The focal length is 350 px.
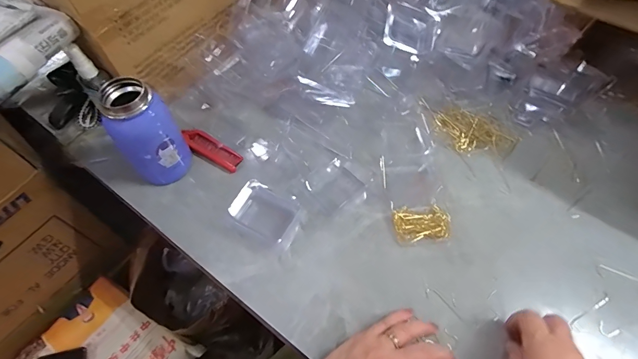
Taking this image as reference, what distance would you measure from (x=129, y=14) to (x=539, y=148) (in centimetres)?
60.4

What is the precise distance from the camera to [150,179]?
47.3 centimetres

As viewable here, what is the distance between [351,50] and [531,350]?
17.53 inches

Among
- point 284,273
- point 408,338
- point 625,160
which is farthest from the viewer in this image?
point 625,160

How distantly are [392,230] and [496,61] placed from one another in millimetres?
345

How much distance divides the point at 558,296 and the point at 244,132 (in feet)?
1.578

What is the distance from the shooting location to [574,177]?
490 millimetres

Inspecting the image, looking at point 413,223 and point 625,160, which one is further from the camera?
point 625,160

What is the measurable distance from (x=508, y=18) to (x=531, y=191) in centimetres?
28.4

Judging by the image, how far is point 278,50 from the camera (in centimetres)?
54.9

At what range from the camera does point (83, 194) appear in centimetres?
62.1

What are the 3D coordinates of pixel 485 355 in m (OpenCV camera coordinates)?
(0.180, 0.189, 0.378)

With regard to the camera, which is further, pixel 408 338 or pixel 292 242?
pixel 292 242

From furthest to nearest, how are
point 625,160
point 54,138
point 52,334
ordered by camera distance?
point 52,334 → point 54,138 → point 625,160

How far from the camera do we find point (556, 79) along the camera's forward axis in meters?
0.569

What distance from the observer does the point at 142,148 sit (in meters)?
0.430

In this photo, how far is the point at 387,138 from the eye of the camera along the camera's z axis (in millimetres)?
530

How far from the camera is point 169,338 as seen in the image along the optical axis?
64.6 cm

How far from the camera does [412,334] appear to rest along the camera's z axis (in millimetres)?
359

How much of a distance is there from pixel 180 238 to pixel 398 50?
1.452 feet

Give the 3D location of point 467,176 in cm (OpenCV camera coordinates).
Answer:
(21.1, -0.5, 49.6)

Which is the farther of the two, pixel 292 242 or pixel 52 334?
pixel 52 334

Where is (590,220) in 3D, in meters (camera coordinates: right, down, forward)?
(0.354, 0.054, 0.456)
